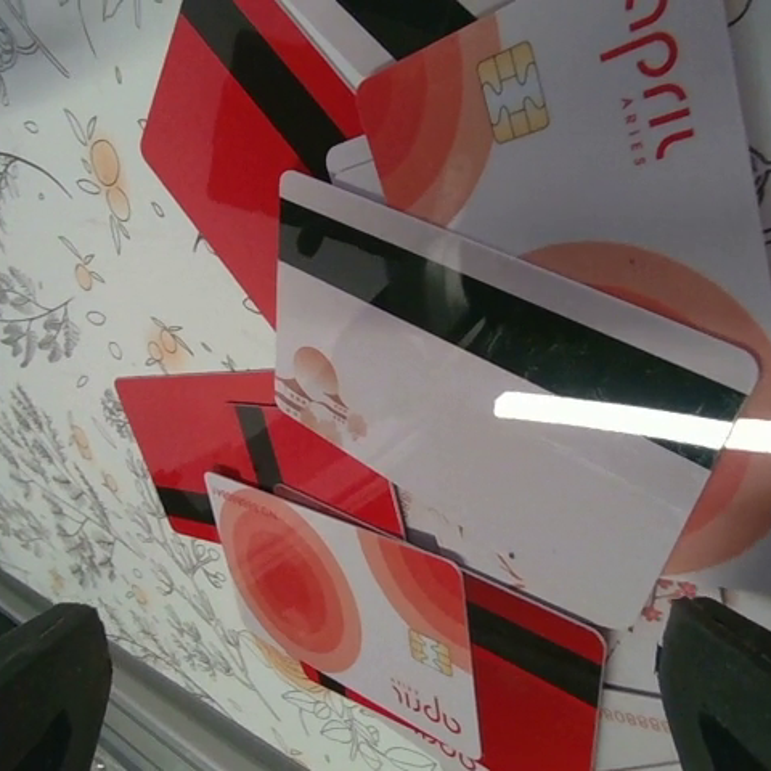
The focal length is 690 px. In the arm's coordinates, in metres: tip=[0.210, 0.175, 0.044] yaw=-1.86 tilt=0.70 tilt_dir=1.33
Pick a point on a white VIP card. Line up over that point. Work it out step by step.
White VIP card: at (532, 402)
Spot straight below the gripper: (531, 508)
Error right in the picture ≈ -0.002 m
Error up in the picture ≈ 0.020 m
Picture right, in the arm's axes = (cos(yaw), sin(yaw)) = (cos(-1.86), sin(-1.86)) = (-0.285, -0.958)
Picture up, in the arm's axes = (-sin(yaw), cos(yaw)) = (0.958, -0.285)
Move = error right * picture right + error up * picture up = -0.002 * (-0.285, -0.958) + 0.020 * (0.958, -0.285) = (0.020, -0.004) m
Target = tip + move = (0.210, 0.175) + (0.020, -0.004) = (0.230, 0.171) m
Distance to move = sqrt(0.020^2 + (-0.004)^2) = 0.02040 m
Lined up before moving (within 0.02 m)? 0.02040 >= 0.02, so no
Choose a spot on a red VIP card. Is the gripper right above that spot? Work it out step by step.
Red VIP card: at (252, 100)
Spot straight below the gripper: (531, 508)
Error right in the picture ≈ -0.064 m
Error up in the picture ≈ 0.064 m
Picture right, in the arm's axes = (cos(yaw), sin(yaw)) = (cos(-1.86), sin(-1.86)) = (-0.285, -0.958)
Picture up, in the arm's axes = (-sin(yaw), cos(yaw)) = (0.958, -0.285)
Move = error right * picture right + error up * picture up = -0.064 * (-0.285, -0.958) + 0.064 * (0.958, -0.285) = (0.080, 0.043) m
Target = tip + move = (0.210, 0.175) + (0.080, 0.043) = (0.290, 0.218) m
Distance to move = sqrt(0.080^2 + 0.043^2) = 0.091 m
Lined up (within 0.02 m)? 0.091 >= 0.02, so no
